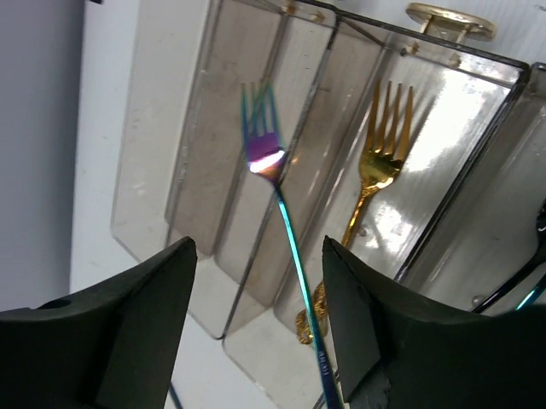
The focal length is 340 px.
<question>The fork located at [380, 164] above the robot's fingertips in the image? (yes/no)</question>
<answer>yes</answer>
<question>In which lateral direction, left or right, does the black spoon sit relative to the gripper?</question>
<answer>right</answer>
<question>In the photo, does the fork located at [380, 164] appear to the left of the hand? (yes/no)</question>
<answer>no</answer>
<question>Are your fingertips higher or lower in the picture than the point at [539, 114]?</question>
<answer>lower</answer>
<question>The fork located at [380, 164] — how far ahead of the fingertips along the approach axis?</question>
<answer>0.072 m</answer>
